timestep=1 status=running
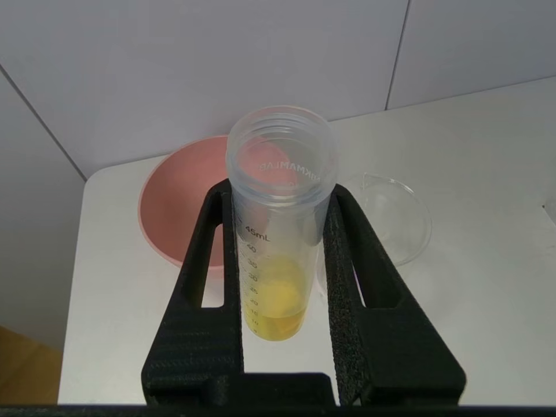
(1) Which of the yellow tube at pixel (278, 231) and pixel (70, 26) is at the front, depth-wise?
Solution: yellow tube at pixel (278, 231)
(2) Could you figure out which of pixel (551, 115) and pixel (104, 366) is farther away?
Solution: pixel (551, 115)
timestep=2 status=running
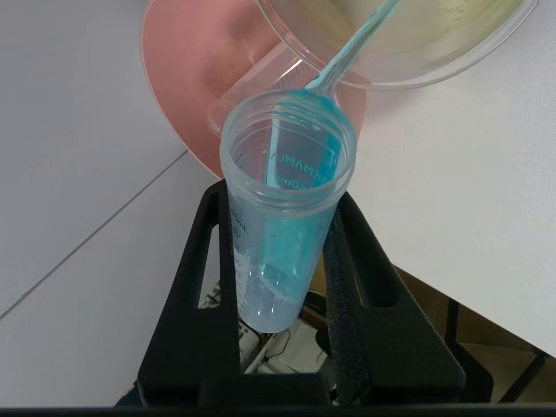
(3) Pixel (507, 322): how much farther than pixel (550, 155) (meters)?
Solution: 0.12
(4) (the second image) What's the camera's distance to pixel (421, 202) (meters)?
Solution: 0.30
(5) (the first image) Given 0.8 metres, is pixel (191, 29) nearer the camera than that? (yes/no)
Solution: Yes
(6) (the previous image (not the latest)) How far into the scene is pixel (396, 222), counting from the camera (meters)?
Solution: 0.41
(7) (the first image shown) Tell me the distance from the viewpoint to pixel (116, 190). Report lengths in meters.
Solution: 0.45
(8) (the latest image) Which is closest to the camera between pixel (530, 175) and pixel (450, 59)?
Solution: pixel (450, 59)
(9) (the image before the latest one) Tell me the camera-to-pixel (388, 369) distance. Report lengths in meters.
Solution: 0.07
